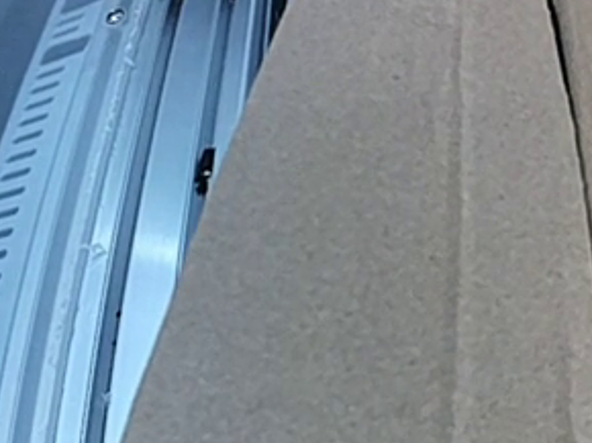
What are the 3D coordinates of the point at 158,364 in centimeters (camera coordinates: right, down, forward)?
(-1.5, 1.5, 7.2)

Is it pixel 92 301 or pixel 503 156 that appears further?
pixel 92 301

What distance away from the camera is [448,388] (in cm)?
6.5

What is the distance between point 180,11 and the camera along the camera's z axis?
1.104 feet

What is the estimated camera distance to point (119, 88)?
0.31 metres

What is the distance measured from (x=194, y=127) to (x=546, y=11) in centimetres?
18.5

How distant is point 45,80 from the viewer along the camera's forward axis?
33.5 cm

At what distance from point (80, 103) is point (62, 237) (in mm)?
78

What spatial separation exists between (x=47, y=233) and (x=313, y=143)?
203 millimetres

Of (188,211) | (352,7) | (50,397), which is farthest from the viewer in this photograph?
(188,211)

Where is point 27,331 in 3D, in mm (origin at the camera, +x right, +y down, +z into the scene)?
(-100, 40, 244)

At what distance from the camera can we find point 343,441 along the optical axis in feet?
0.21

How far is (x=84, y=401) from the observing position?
0.725 ft

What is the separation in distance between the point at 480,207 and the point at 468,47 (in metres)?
0.04

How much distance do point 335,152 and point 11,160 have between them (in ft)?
0.83

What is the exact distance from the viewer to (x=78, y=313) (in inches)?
9.54

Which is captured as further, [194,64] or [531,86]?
[194,64]

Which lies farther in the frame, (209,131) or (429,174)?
(209,131)

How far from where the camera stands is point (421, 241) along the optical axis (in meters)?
0.08

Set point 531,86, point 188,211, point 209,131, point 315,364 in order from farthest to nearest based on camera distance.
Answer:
point 209,131 > point 188,211 > point 531,86 > point 315,364

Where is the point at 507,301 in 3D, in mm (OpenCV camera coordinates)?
(23, 8, 72)

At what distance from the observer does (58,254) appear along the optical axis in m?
0.26

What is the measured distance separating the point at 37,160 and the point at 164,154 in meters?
0.07
